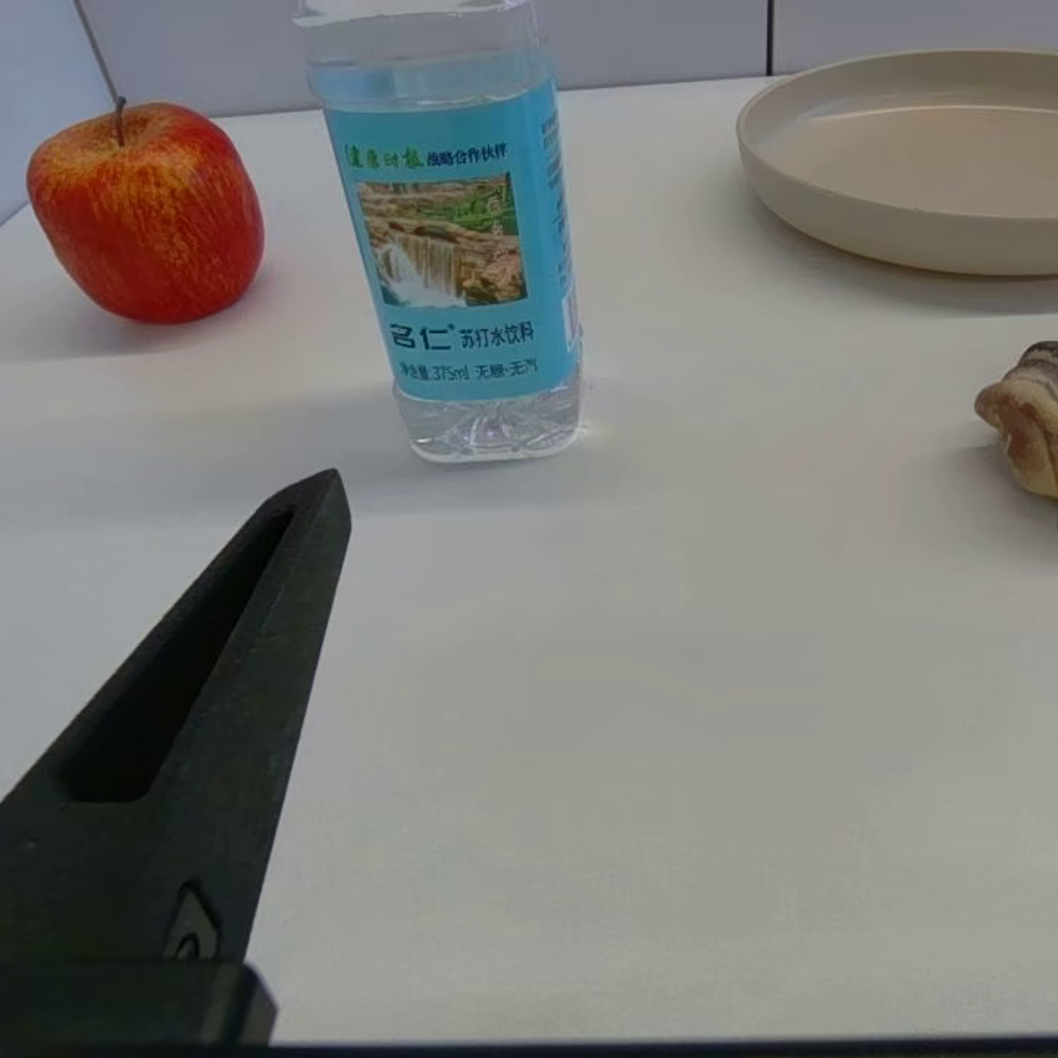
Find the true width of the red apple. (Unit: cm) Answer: 7.6 centimeters
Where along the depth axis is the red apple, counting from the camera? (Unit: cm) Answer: 34.0 centimeters
